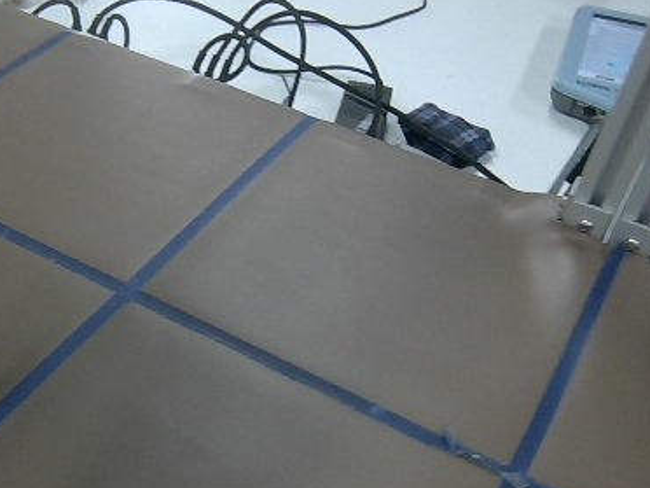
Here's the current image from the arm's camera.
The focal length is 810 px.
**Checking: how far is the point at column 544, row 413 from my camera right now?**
0.456m or so.

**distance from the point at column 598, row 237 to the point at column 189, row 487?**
0.332m or so.

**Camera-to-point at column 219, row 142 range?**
About 0.618m from the camera.

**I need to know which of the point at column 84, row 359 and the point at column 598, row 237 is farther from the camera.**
Probably the point at column 598, row 237.

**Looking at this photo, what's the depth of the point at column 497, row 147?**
0.791m.

